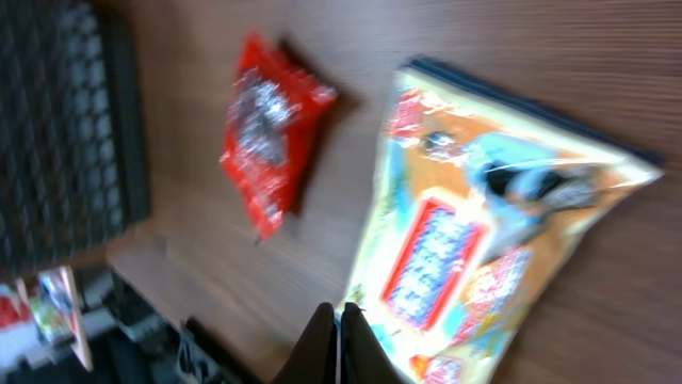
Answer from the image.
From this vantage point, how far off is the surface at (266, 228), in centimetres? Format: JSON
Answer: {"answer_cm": 33.9}
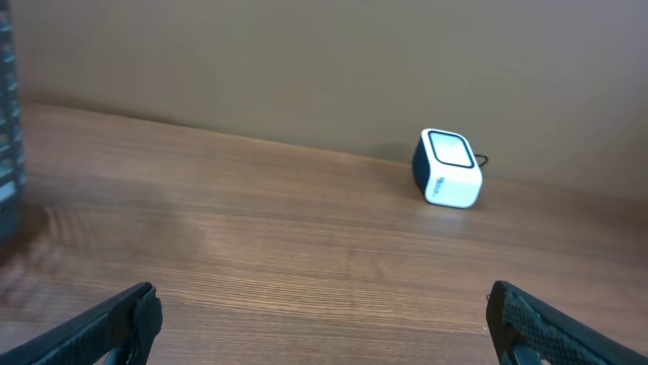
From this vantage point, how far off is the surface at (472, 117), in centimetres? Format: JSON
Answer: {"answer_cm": 62.8}
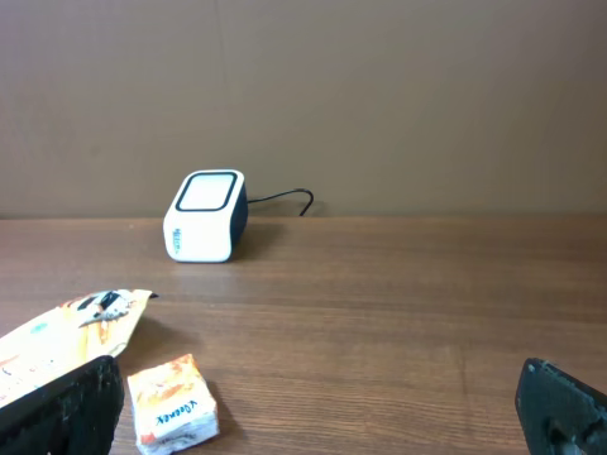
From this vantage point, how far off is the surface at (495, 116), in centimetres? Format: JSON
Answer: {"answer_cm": 54.2}
